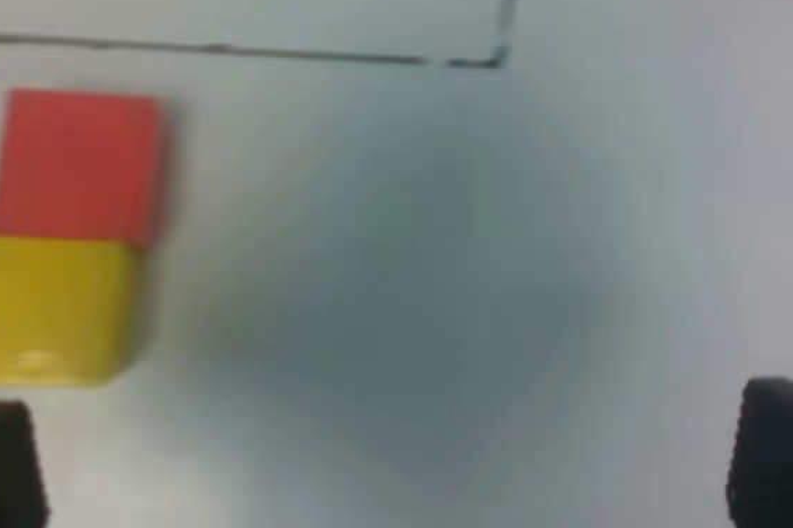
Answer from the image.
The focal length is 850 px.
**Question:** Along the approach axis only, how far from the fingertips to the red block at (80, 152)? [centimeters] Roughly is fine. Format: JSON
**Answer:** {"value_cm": 14}

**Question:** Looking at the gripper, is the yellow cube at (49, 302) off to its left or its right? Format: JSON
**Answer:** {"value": "left"}

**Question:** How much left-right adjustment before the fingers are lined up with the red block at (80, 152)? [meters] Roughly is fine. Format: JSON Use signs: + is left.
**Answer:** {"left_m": 0.08}

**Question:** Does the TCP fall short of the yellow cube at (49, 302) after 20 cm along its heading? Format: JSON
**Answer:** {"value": false}

